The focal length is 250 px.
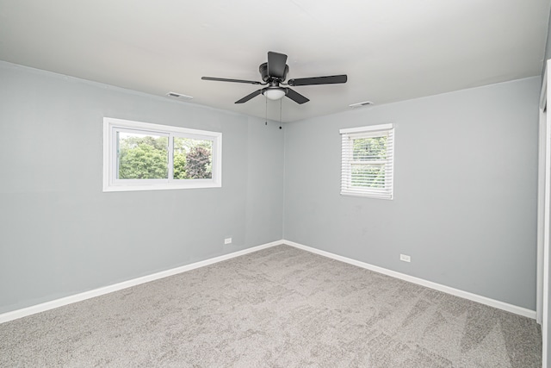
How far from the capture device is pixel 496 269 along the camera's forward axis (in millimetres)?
2789

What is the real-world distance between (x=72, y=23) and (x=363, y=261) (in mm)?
4214

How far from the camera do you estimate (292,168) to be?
499 centimetres

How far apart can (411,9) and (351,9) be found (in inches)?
14.1

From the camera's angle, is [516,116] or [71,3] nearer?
[71,3]

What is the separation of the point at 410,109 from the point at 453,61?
119 centimetres

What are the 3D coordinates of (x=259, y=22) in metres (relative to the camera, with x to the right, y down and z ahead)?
(-0.11, -1.09, 1.71)

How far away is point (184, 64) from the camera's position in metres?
2.36

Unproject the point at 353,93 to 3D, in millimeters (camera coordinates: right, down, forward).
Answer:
(969, -1124, 3154)

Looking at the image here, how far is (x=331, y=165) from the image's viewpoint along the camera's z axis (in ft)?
14.3

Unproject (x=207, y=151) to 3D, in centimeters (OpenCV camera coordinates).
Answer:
(-109, -53, 409)

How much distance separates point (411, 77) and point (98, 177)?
12.0ft

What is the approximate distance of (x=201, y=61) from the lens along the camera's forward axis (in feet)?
7.54

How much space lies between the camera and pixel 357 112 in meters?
3.96

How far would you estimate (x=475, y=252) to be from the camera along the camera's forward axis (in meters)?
2.92

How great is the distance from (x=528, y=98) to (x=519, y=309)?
218cm

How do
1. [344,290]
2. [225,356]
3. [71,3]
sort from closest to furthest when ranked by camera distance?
1. [71,3]
2. [225,356]
3. [344,290]

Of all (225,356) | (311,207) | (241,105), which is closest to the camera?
(225,356)

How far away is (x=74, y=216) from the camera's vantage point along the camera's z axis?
2.80 meters

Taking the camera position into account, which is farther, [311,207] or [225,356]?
[311,207]

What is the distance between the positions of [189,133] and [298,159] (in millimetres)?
2057

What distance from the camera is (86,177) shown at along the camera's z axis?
9.43ft

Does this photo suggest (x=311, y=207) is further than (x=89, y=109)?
Yes
